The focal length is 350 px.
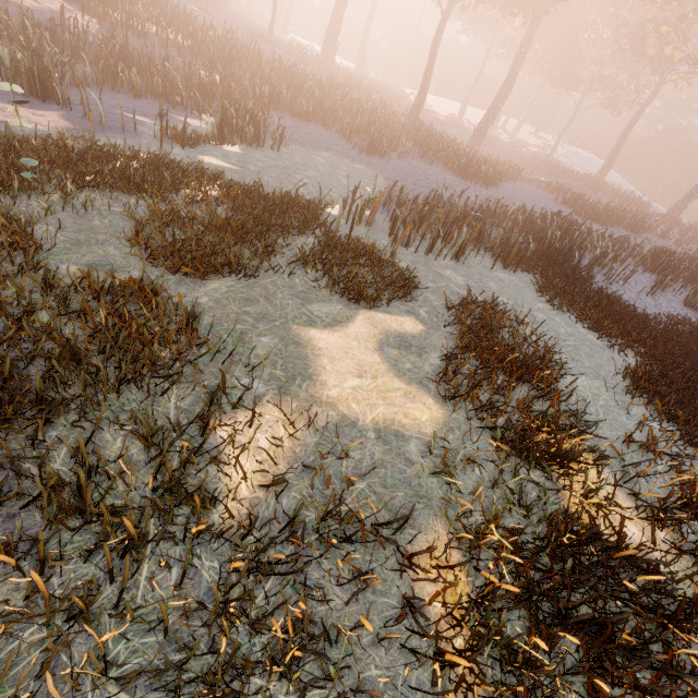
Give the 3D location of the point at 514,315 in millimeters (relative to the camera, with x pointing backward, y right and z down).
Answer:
(-7637, 3616, -728)

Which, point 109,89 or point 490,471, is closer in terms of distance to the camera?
point 490,471

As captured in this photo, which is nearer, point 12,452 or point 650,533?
point 12,452

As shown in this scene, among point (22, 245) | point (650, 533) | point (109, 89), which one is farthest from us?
point (109, 89)

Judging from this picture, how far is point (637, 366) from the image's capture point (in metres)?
7.88

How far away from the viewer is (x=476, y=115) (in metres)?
70.6

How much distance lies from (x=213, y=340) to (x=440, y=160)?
24.0 metres

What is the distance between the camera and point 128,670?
2230 mm

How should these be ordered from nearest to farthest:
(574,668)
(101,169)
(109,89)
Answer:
(574,668) < (101,169) < (109,89)

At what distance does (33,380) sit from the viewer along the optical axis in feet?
11.7

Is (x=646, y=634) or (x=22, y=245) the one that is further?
(x=22, y=245)

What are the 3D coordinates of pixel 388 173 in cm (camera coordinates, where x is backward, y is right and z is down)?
(-1894, 216, -950)

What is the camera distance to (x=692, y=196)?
38.5 m

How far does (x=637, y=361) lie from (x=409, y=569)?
7.76 meters

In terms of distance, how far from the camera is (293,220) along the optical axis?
8.94 m

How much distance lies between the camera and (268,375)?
4.52 m

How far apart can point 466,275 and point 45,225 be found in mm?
9048

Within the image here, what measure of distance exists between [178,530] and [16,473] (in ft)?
4.33

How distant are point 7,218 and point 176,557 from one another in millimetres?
6008

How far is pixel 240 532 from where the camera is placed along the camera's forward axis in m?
3.03

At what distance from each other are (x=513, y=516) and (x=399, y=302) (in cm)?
433

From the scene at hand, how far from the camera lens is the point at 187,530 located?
274cm

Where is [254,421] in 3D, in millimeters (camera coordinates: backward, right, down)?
(-3930, -1062, 817)
